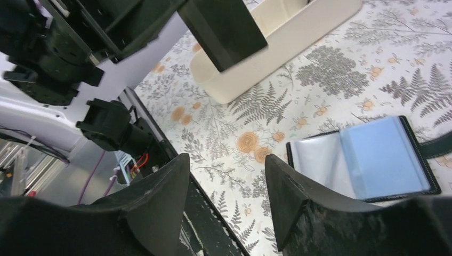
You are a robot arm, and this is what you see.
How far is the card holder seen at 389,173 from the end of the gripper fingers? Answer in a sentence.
The distance separating the card holder seen at 389,173 from the fingertips is 22.2 centimeters.
